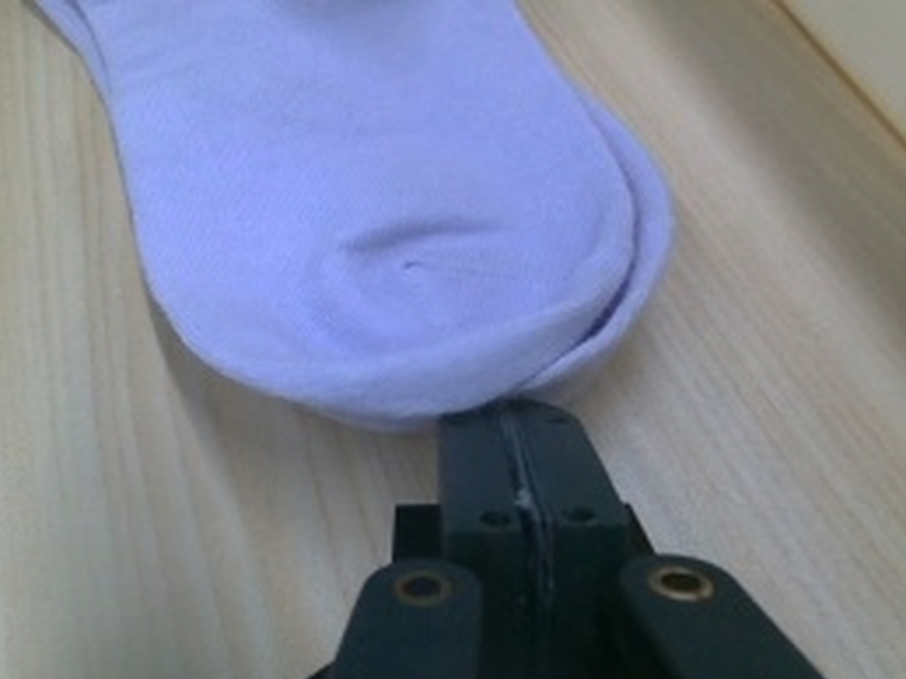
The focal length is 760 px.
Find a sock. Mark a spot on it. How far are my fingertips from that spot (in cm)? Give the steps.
Where the fingertips would meet: pixel (496, 463), depth: about 11.2 cm
Sock: pixel (404, 222), depth: about 11.4 cm
Forward = object depth - fingertip depth = 11.4 - 11.2 = 0.2 cm
Right of the fingertips: about -1.4 cm
Down from the fingertips: about -3.6 cm
Straight-line distance = sqrt(forward^2 + right^2 + down^2) = sqrt(0.2^2 + (-1.4)^2 + (-3.6)^2) = 3.9 cm
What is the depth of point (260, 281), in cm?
11.1
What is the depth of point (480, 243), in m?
0.111
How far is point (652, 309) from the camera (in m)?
0.129
